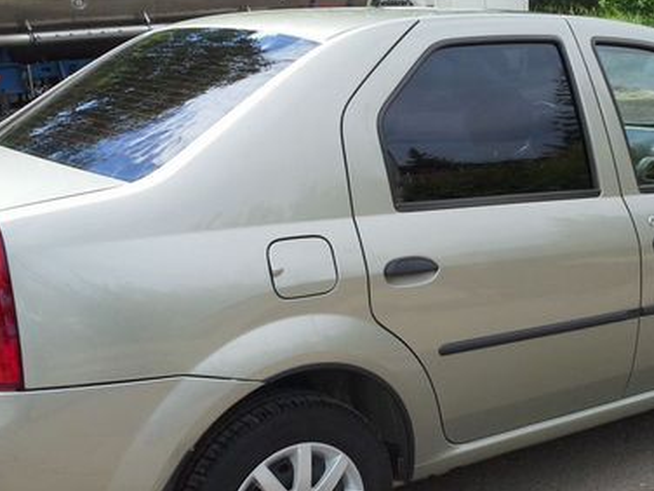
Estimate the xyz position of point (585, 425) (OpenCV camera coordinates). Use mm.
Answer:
(883, 616, 3535)

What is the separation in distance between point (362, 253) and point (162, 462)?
76 cm

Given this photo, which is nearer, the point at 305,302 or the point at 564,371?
the point at 305,302

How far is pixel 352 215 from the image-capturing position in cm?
290

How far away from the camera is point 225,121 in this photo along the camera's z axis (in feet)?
9.41

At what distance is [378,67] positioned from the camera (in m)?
3.08

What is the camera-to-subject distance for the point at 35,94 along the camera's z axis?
1309cm

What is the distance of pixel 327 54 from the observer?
3.04m

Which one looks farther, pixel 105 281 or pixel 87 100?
pixel 87 100

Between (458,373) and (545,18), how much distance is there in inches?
49.4

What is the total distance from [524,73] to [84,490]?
1.87 m

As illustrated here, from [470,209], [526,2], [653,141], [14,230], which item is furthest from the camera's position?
[526,2]

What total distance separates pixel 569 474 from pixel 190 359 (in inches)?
71.7

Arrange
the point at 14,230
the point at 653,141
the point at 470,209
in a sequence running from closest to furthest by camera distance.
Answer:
the point at 14,230 → the point at 470,209 → the point at 653,141

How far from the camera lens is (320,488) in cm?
287

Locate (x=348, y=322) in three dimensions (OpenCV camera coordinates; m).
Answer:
(0.06, 0.21, 2.84)

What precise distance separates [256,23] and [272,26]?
0.40 feet

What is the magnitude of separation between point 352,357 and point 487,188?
28.7 inches

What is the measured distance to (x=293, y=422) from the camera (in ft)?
9.16

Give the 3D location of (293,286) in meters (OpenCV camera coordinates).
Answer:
(-0.09, 0.11, 2.76)

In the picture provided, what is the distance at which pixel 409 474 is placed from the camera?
316cm

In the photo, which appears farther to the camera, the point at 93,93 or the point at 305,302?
the point at 93,93

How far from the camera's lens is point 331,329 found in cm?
281
